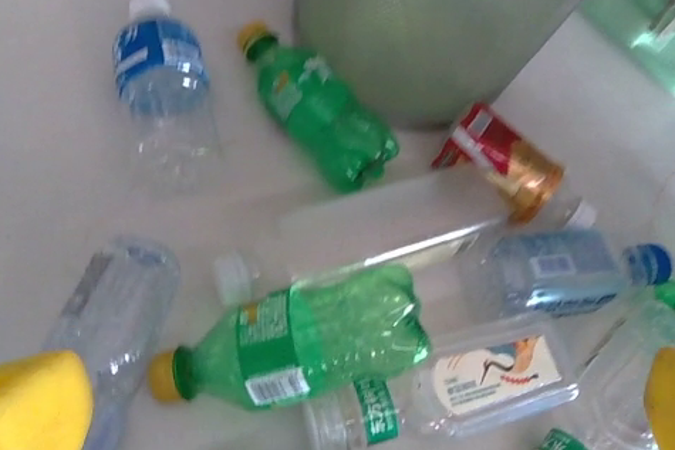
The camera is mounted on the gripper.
Which way do you tap the blue-labelled bottle near [164, 87], left or right in this view, to close the gap between it and the red-and-gold bottle near [508, 158]?
A. left
B. right
B
With y pointing up, when moving the mouse from the blue-labelled bottle near [164, 87] to the large green bottle near [307, 349], is the vertical offset positive or negative?
A. negative
B. positive
A
In the camera image, the blue-labelled bottle near [164, 87] is present on which side of the red-and-gold bottle near [508, 158]: right or left?
A. right
B. left
B
